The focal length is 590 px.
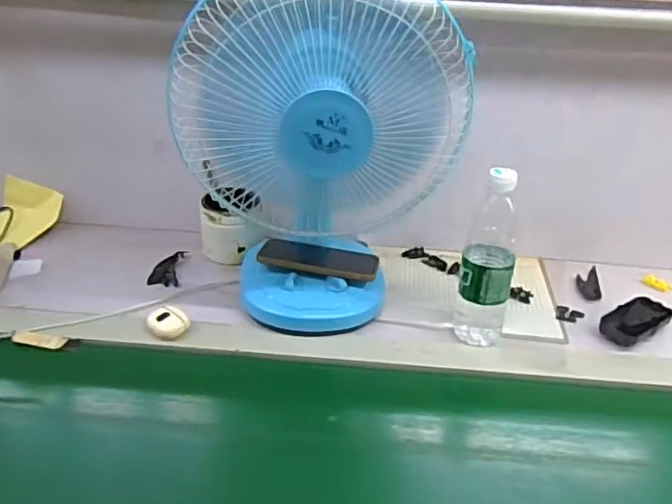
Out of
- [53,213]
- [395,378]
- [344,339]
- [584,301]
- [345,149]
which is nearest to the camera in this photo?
[345,149]

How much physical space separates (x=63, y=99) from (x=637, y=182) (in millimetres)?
913

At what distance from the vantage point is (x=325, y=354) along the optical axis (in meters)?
0.721

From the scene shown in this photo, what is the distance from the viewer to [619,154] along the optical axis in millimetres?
882

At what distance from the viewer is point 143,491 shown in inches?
41.61

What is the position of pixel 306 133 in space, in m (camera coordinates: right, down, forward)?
(-0.031, -0.122, 0.595)

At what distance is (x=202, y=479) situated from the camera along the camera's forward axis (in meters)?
1.075

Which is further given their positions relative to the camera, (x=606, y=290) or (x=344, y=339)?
(x=606, y=290)

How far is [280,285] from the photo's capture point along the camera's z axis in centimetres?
77.7

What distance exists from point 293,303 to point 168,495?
0.538 meters

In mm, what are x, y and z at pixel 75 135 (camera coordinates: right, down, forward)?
(-436, -196, 974)

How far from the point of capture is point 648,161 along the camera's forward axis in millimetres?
879

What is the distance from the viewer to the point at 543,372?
0.732 metres

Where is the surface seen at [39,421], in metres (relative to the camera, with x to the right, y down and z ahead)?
(-0.467, 0.266, 0.943)

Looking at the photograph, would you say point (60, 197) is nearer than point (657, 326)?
No

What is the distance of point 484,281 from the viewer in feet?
2.350

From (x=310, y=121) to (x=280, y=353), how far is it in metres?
0.287

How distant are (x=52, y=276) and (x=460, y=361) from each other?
60.5cm

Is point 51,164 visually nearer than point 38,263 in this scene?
No

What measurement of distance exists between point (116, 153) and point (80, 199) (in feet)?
0.326

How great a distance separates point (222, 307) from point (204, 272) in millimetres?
87

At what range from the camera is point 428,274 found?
911 mm

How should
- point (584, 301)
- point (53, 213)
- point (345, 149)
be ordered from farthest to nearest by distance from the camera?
1. point (53, 213)
2. point (584, 301)
3. point (345, 149)
